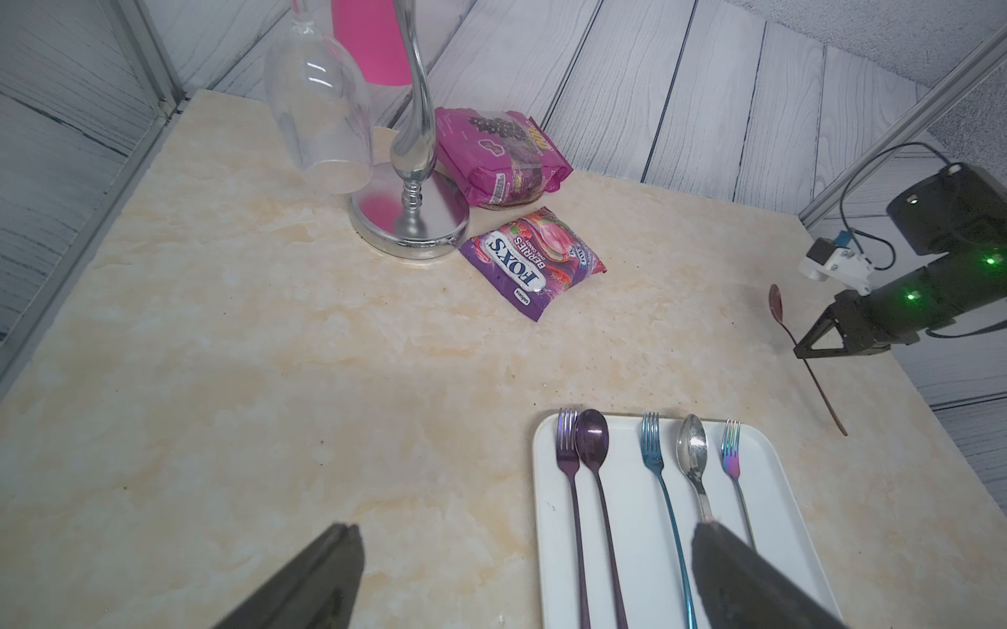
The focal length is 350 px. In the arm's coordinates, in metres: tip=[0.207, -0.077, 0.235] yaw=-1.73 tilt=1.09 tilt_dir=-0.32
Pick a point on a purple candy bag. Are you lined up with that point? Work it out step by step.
Purple candy bag: at (505, 164)
Where the gripper would land if lowered straight down: (427, 560)
Offset right in the image ≈ 0.036 m
Offset up in the image ≈ 0.386 m
Image right, in the arm's axes = (cos(yaw), sin(yaw)) = (cos(-1.73), sin(-1.73)) = (-0.159, -0.987)
Image up, in the arm's axes = (-sin(yaw), cos(yaw)) = (0.987, -0.159)
Move = offset right × image right + offset up × image up = 0.036 × (-0.159, -0.987) + 0.386 × (0.987, -0.159) = (0.375, -0.097) m
Goal = tip + move = (0.207, -0.077) + (0.375, -0.097) = (0.582, -0.174) m
Length of the move = √(0.375² + (-0.097)²) = 0.387 m
Lined up (within 0.02 m)? 0.387 ≥ 0.02, so no
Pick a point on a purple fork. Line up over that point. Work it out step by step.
Purple fork: at (568, 462)
Where the gripper would land if lowered straight down: (427, 560)
Offset right in the image ≈ 0.120 m
Offset up in the image ≈ 0.075 m
Image right, in the arm's axes = (cos(yaw), sin(yaw)) = (cos(-1.73), sin(-1.73)) = (-0.159, -0.987)
Image up, in the arm's axes = (-sin(yaw), cos(yaw)) = (0.987, -0.159)
Move = offset right × image right + offset up × image up = 0.120 × (-0.159, -0.987) + 0.075 × (0.987, -0.159) = (0.055, -0.130) m
Goal = tip + move = (0.207, -0.077) + (0.055, -0.130) = (0.262, -0.207) m
Length of the move = √(0.055² + (-0.130)²) = 0.141 m
Lined up before the move (within 0.02 m)? 0.141 ≥ 0.02, so no
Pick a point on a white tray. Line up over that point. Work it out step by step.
White tray: at (638, 512)
Where the gripper would land if lowered straight down: (427, 560)
Offset right in the image ≈ 0.192 m
Offset up in the image ≈ 0.039 m
Image right, in the arm's axes = (cos(yaw), sin(yaw)) = (cos(-1.73), sin(-1.73)) = (-0.159, -0.987)
Image up, in the arm's axes = (-sin(yaw), cos(yaw)) = (0.987, -0.159)
Move = offset right × image right + offset up × image up = 0.192 × (-0.159, -0.987) + 0.039 × (0.987, -0.159) = (0.008, -0.196) m
Goal = tip + move = (0.207, -0.077) + (0.008, -0.196) = (0.215, -0.273) m
Length of the move = √(0.008² + (-0.196)²) = 0.196 m
Lined up before the move (within 0.02 m)? 0.196 ≥ 0.02, so no
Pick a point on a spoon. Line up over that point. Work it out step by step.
Spoon: at (592, 426)
Where the gripper would land if lowered straight down: (427, 560)
Offset right in the image ≈ 0.142 m
Offset up in the image ≈ 0.104 m
Image right, in the arm's axes = (cos(yaw), sin(yaw)) = (cos(-1.73), sin(-1.73)) = (-0.159, -0.987)
Image up, in the arm's axes = (-sin(yaw), cos(yaw)) = (0.987, -0.159)
Move = offset right × image right + offset up × image up = 0.142 × (-0.159, -0.987) + 0.104 × (0.987, -0.159) = (0.080, -0.157) m
Goal = tip + move = (0.207, -0.077) + (0.080, -0.157) = (0.287, -0.234) m
Length of the move = √(0.080² + (-0.157)²) = 0.176 m
Lined up before the move (within 0.02 m)? 0.176 ≥ 0.02, so no
